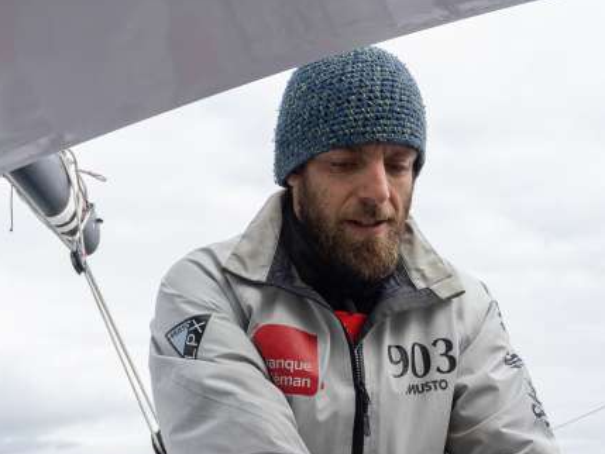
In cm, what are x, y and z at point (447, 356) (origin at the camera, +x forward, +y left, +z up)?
(118, -17, -15)

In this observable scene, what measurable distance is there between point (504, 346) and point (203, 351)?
0.41 metres

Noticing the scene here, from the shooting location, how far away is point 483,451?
3.83 ft

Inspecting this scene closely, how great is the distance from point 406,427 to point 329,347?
0.41 feet

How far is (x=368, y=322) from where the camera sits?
1167mm

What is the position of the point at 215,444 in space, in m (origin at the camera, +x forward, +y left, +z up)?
(0.97, 0.08, -0.21)

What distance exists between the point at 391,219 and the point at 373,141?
0.09 meters

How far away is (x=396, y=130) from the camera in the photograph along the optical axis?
121cm

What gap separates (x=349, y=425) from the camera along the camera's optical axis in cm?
110

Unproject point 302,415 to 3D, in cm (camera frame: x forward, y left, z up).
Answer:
(108, 0, -20)

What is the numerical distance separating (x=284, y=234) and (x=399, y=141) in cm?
18

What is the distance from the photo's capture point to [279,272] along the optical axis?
1175 mm

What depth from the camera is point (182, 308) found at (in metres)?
1.11

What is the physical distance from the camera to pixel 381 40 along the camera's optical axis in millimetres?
653

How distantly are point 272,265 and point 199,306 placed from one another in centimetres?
11

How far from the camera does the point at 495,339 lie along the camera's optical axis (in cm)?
125

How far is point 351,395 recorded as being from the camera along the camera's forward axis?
111cm

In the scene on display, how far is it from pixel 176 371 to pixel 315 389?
154 millimetres
